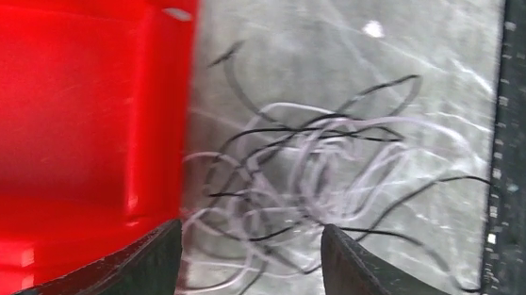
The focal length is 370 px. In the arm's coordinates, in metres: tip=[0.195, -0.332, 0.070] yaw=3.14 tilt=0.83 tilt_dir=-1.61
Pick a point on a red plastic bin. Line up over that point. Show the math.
Red plastic bin: pixel (79, 43)
Where the gripper would land: (251, 213)
Offset right in the image ≈ -0.091 m
Offset up in the image ≈ 0.090 m
Image right, in the arm's axes = (cos(yaw), sin(yaw)) = (cos(3.14), sin(3.14)) = (-1.000, 0.002)
Image up, in the arm's axes = (-sin(yaw), cos(yaw)) = (-0.002, -1.000)
Move = offset right × image right + offset up × image up = -0.091 × (-1.000, 0.002) + 0.090 × (-0.002, -1.000) = (0.091, -0.090) m
Goal = tip + move = (0.195, -0.332) + (0.091, -0.090) = (0.286, -0.422) m
Length of the move = √(0.091² + (-0.090)²) = 0.128 m
Already lined up (within 0.02 m)? 0.128 ≥ 0.02, so no
